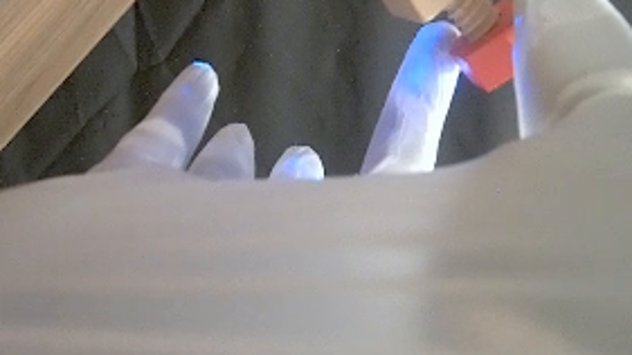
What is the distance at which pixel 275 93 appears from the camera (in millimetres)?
582

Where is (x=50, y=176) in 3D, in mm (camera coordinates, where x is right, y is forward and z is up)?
(-313, 592, 3)

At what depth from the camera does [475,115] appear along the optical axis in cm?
62.2

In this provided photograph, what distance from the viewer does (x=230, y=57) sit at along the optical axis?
567mm

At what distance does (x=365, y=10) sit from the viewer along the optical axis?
1.853 feet

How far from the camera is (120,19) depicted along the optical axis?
547 mm

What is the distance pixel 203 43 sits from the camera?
0.562 m

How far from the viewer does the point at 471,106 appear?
2.030ft

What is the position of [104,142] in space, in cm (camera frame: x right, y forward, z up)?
(-24.7, 58.5, 3.9)

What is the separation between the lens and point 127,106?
22.67 inches

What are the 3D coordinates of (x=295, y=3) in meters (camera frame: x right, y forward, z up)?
(-0.023, 0.556, 0.184)

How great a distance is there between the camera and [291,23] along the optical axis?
56.2 cm
